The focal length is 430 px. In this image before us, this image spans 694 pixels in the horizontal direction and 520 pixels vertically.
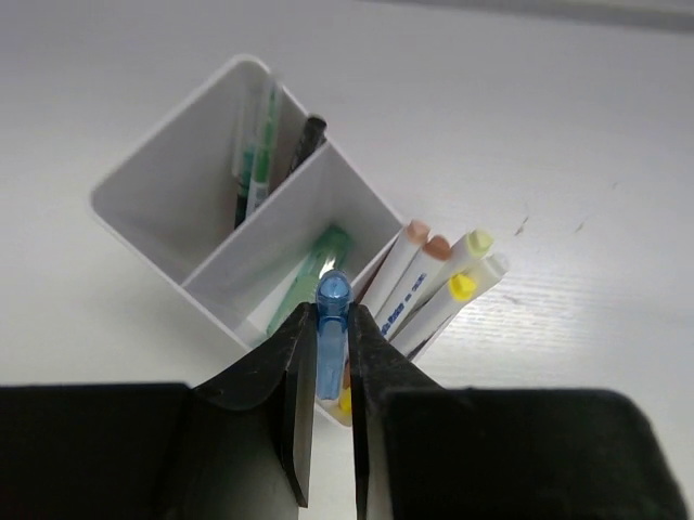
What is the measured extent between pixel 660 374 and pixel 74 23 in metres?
0.52

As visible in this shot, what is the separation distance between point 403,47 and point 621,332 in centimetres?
26.9

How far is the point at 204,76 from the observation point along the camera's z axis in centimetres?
33.3

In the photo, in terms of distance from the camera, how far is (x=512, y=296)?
0.952 ft

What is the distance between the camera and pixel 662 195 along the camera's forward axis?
1.018ft

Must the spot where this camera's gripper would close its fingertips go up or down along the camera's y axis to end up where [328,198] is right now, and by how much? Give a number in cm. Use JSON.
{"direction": "up", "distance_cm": 5.3}

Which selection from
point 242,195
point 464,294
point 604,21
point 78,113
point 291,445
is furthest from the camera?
point 604,21

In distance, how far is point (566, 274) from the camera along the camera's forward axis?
29.4 centimetres

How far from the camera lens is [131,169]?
170 mm

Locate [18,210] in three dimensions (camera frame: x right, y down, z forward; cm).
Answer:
(-23.9, -4.0, 30.3)

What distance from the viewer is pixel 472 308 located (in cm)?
28.8

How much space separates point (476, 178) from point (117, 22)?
1.043ft

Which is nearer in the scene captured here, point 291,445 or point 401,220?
point 291,445

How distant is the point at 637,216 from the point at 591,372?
0.397ft

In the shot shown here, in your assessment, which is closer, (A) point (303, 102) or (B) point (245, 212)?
(B) point (245, 212)

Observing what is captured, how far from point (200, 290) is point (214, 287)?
0.01 metres

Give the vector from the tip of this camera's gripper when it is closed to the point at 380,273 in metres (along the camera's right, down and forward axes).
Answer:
(0.021, -0.013, 0.062)

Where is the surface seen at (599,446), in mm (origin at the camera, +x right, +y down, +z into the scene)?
(18, 13, 31)

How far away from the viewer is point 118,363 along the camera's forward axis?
10.90 inches

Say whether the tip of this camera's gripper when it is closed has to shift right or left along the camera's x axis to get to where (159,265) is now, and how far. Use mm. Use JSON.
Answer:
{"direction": "left", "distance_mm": 74}

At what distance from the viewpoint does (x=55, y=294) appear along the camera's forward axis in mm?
288

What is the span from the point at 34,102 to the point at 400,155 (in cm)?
28.7

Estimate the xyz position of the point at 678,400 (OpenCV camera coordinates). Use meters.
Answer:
(0.214, 0.087, 0.274)

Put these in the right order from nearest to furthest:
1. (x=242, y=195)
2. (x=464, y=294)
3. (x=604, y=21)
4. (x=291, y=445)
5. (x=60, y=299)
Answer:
(x=291, y=445) → (x=464, y=294) → (x=242, y=195) → (x=60, y=299) → (x=604, y=21)

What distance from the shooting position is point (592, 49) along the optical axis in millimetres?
343

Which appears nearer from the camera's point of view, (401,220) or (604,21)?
(401,220)

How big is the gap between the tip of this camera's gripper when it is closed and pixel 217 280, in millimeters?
72
